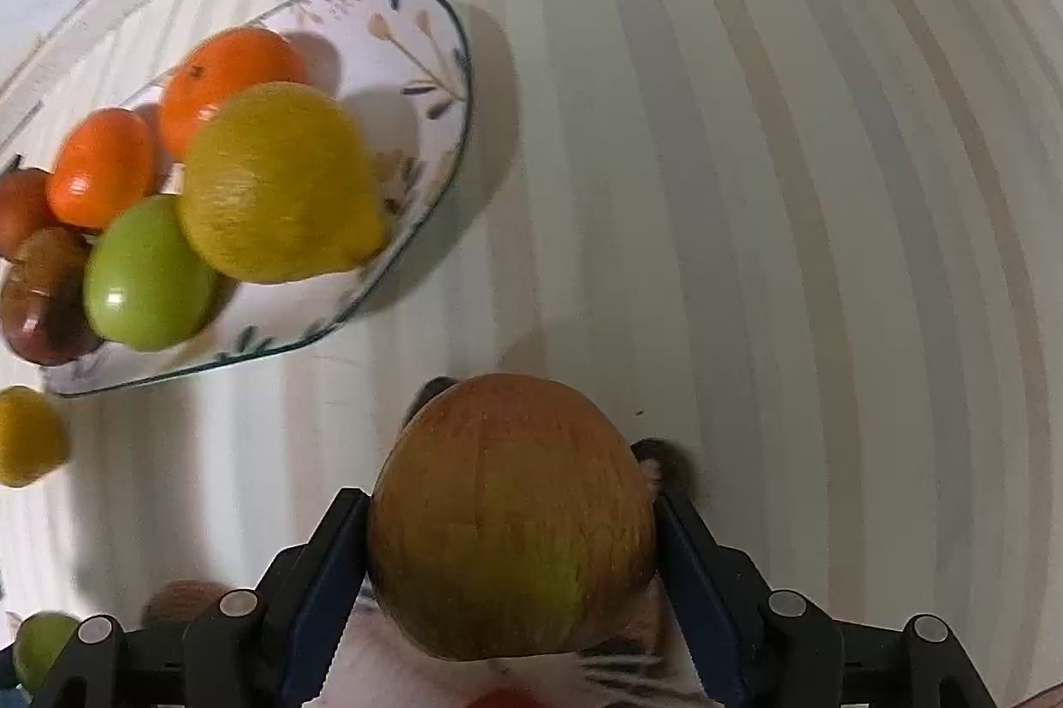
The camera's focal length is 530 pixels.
A gripper closing on the brownish fruit near (511, 535) needs an opening of about 55 millimeters.
As for the brownish fruit near (511, 535) and the green fruit near (150, 288), the farther away is the green fruit.
The segment joining the lemon near (279, 184) and the brownish fruit near (511, 535) has a length of 106 millimeters.
